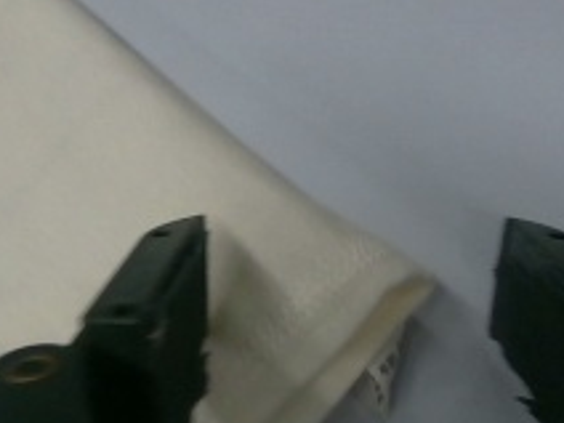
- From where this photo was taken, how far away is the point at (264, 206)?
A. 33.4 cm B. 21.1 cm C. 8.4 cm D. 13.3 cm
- D. 13.3 cm
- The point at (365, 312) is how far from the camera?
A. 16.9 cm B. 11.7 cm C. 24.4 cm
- B. 11.7 cm
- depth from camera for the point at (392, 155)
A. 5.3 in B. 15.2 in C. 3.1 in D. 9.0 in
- A. 5.3 in
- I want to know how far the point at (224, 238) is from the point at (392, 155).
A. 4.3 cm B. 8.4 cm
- A. 4.3 cm
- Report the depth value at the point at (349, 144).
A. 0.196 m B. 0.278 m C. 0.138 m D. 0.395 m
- C. 0.138 m
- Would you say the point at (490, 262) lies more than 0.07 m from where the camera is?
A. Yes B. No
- A. Yes
